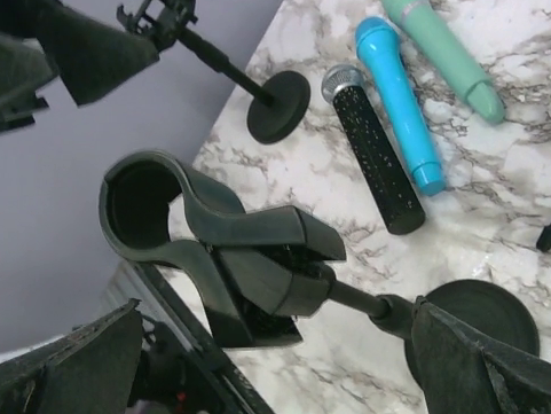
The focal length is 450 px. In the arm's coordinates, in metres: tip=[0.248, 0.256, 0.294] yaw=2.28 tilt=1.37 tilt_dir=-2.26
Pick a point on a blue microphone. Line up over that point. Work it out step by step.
Blue microphone: at (377, 39)
Spot straight below the gripper: (276, 313)
Gap right in the image ≈ -0.054 m (as if seen from straight overhead; perspective puts the point's pixel right of the landing spot)
Gap up in the image ≈ 0.377 m
Image right, in the arm's axes = (cos(yaw), sin(yaw)) = (cos(2.28), sin(2.28)) = (-0.651, 0.759)
Image up, in the arm's axes = (-sin(yaw), cos(yaw)) = (-0.759, -0.651)
Move = gap right × image right + gap up × image up = -0.054 × (-0.651, 0.759) + 0.377 × (-0.759, -0.651) = (-0.251, -0.286) m
New position = tip + move = (0.248, 0.256) + (-0.251, -0.286) = (-0.003, -0.030) m
Length of the move = √((-0.251)² + (-0.286)²) = 0.381 m
Lined up already (within 0.02 m)? 0.381 ≥ 0.02, so no
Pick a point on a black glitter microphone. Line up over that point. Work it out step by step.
Black glitter microphone: at (400, 208)
Spot straight below the gripper: (276, 313)
Gap right in the image ≈ -0.058 m (as if seen from straight overhead; perspective puts the point's pixel right of the landing spot)
Gap up in the image ≈ 0.169 m
Image right, in the arm's axes = (cos(yaw), sin(yaw)) = (cos(2.28), sin(2.28)) = (-0.651, 0.759)
Image up, in the arm's axes = (-sin(yaw), cos(yaw)) = (-0.759, -0.651)
Move = gap right × image right + gap up × image up = -0.058 × (-0.651, 0.759) + 0.169 × (-0.759, -0.651) = (-0.091, -0.154) m
New position = tip + move = (0.248, 0.256) + (-0.091, -0.154) = (0.157, 0.102) m
Length of the move = √((-0.091)² + (-0.154)²) = 0.179 m
Lined up already (within 0.02 m)? 0.179 ≥ 0.02, so no
